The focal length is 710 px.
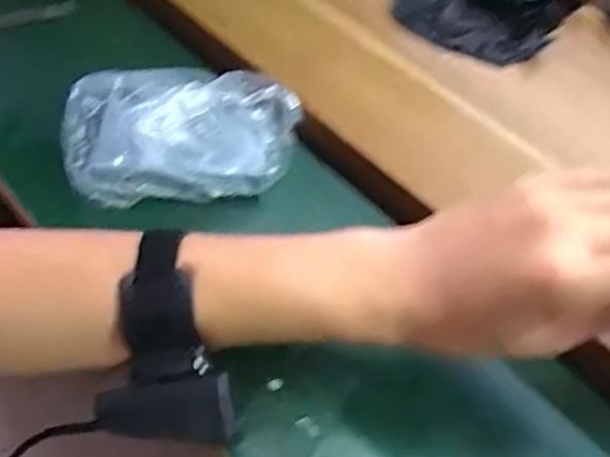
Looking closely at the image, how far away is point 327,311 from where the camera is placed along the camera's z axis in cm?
32.8

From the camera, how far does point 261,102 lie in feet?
1.459

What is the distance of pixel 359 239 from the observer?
0.342 m

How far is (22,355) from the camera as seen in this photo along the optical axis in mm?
350

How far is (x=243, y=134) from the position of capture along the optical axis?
439 millimetres

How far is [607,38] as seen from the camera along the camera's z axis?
548mm

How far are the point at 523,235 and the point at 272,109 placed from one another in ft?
0.680

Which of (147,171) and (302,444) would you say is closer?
(302,444)

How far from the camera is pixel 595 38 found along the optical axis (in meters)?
0.543

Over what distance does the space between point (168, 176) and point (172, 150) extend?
0.018 meters

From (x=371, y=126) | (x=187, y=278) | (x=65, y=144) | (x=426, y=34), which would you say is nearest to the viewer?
(x=187, y=278)

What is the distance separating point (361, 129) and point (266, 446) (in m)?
0.226

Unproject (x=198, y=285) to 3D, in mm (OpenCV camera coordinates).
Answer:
(-50, 27, 332)

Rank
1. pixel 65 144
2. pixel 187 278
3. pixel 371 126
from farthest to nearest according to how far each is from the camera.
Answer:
pixel 371 126 → pixel 65 144 → pixel 187 278

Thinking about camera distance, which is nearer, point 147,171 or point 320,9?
point 147,171

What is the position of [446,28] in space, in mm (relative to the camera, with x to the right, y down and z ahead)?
(108, -153, 536)

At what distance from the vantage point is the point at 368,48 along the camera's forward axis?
0.519 metres

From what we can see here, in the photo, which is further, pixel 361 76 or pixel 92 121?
pixel 361 76

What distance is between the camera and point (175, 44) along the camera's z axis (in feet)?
1.830

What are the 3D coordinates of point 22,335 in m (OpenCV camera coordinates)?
(-0.139, 0.052, 0.344)

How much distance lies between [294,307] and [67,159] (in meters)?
0.185

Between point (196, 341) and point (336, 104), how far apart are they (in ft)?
0.722
